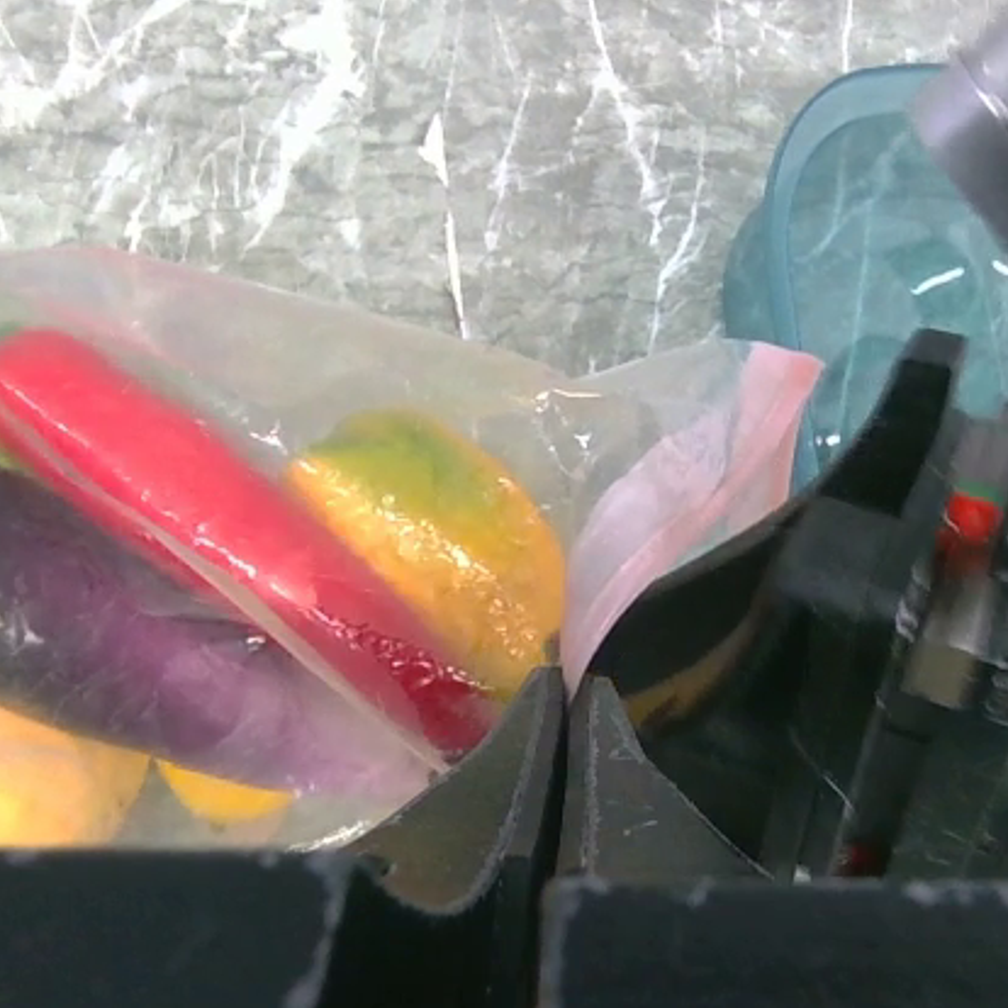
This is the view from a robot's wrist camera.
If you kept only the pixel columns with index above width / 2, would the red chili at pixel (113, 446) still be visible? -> no
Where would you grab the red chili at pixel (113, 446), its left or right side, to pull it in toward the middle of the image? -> right
